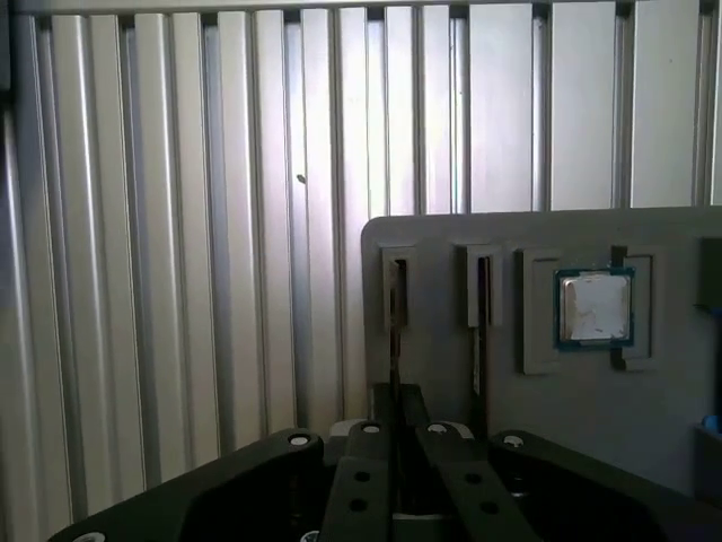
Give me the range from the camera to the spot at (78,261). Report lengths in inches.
~8.7 inches
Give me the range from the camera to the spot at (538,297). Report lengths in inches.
~7.9 inches
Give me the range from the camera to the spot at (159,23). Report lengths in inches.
~8.3 inches
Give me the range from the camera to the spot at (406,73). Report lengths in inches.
~8.3 inches
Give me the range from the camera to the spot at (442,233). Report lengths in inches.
~8.1 inches
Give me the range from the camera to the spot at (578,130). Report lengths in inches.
~8.4 inches
